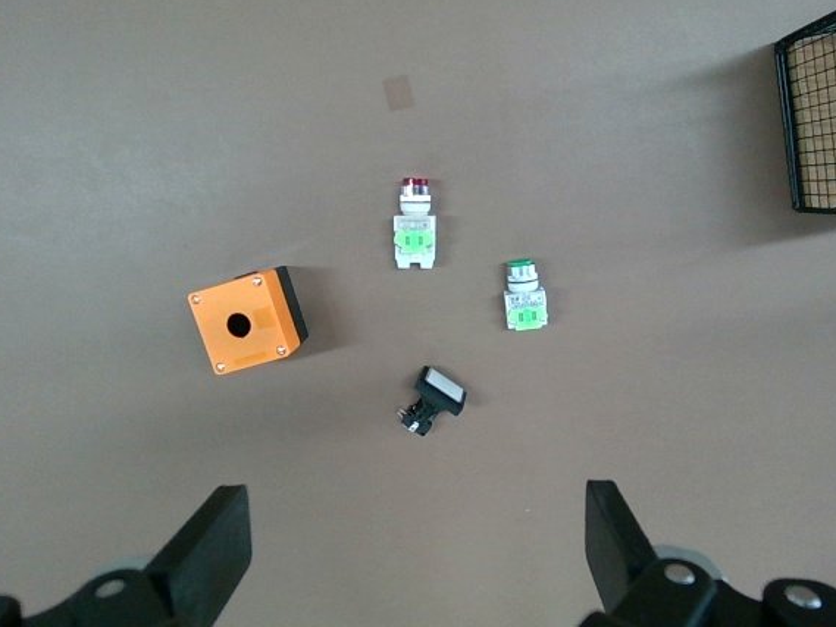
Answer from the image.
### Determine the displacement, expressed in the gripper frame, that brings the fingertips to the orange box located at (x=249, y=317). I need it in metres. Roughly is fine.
left 0.17 metres, up 0.00 metres and forward 0.33 metres

